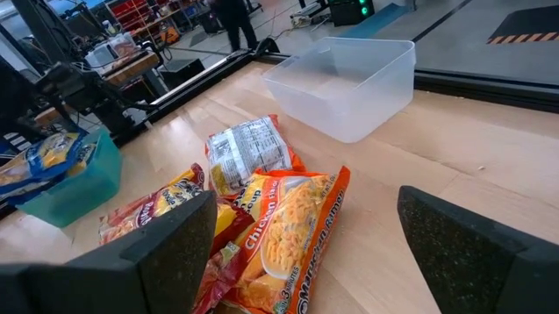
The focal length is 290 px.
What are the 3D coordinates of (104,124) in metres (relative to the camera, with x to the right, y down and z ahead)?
(-0.399, -0.075, 0.643)

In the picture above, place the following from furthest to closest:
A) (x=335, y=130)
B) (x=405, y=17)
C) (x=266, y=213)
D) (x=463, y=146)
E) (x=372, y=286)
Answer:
(x=405, y=17) → (x=335, y=130) → (x=463, y=146) → (x=266, y=213) → (x=372, y=286)

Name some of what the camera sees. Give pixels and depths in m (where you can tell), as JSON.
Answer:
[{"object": "orange packet", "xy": [284, 231], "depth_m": 0.216}, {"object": "clear plastic bin", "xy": [346, 83]}]

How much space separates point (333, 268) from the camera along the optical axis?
0.737 ft

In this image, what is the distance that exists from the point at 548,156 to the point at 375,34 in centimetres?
311.5

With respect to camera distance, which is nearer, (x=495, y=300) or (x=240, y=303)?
(x=495, y=300)

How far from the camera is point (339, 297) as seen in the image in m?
0.206

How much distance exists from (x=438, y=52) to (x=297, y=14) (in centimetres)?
283.9

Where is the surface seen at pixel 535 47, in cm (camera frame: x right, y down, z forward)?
(158.2, -67.4, 174.9)

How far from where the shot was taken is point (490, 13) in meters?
2.311

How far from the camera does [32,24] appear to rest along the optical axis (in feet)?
1.790

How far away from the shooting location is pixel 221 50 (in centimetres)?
477.8

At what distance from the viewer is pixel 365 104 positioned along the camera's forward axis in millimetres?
307

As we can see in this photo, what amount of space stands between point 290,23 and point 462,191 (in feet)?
15.721

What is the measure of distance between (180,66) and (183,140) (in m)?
2.249

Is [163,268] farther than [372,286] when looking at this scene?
No

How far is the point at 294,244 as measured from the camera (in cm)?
20.8

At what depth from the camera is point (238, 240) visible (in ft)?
0.748
